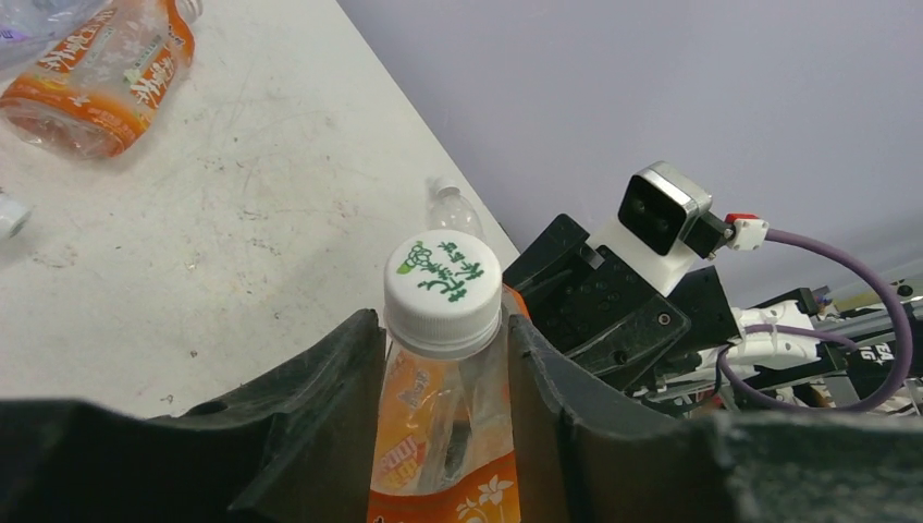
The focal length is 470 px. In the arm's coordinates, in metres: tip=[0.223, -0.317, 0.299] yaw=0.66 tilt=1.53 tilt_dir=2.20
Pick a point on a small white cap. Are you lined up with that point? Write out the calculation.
Small white cap: pixel (443, 275)
Where the gripper would land if lowered straight down: (154, 467)
Offset right in the picture ≈ -0.016 m (measured parallel to the ground, though from here the point appears right of the landing spot)
Offset up in the picture ≈ 0.001 m
Picture right, in the arm's axes = (cos(yaw), sin(yaw)) = (cos(0.66), sin(0.66)) = (0.790, 0.613)
Picture up, in the arm's axes = (-sin(yaw), cos(yaw)) = (-0.613, 0.790)
Move = offset right × picture right + offset up × picture up = -0.016 × (0.790, 0.613) + 0.001 × (-0.613, 0.790) = (-0.013, -0.009) m
New position = tip + move = (0.223, -0.317) + (-0.013, -0.009) = (0.210, -0.326) m
Distance to move = √((-0.013)² + (-0.009)²) = 0.016 m
Lined up (within 0.02 m)? 0.016 < 0.02, so yes
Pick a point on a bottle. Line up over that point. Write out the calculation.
Bottle: pixel (82, 102)
Where the gripper would land if lowered straight down: (154, 467)
Offset right in the picture ≈ -0.142 m
Offset up in the picture ≈ 0.213 m
Picture right, in the arm's axes = (cos(yaw), sin(yaw)) = (cos(0.66), sin(0.66)) = (0.790, 0.613)
Picture up, in the arm's axes = (-sin(yaw), cos(yaw)) = (-0.613, 0.790)
Move = offset right × picture right + offset up × picture up = -0.142 × (0.790, 0.613) + 0.213 × (-0.613, 0.790) = (-0.243, 0.081) m
New position = tip + move = (0.223, -0.317) + (-0.243, 0.081) = (-0.020, -0.236) m
Distance to move = √((-0.243)² + 0.081²) = 0.256 m
Lined up already (within 0.02 m)? 0.256 ≥ 0.02, so no
